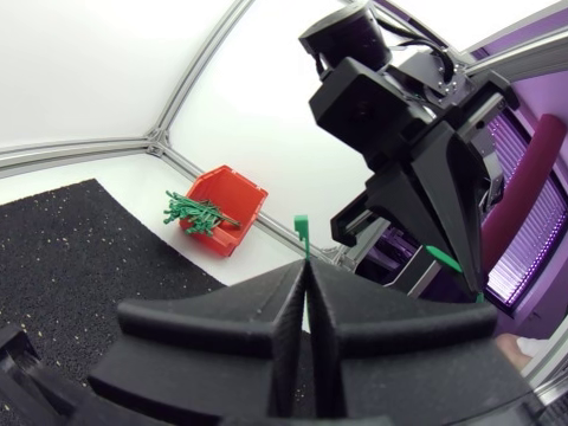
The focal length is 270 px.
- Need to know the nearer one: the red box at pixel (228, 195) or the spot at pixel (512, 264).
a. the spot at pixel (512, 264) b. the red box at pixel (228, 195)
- b
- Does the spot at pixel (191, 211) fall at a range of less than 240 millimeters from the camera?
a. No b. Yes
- a
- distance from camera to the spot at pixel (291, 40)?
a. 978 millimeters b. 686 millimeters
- b
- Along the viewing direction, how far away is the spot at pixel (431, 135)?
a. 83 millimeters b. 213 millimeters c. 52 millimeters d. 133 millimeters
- d
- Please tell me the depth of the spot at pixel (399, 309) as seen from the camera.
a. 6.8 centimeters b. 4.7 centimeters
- b
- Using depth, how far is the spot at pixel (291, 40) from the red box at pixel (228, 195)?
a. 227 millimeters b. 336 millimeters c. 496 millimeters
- c
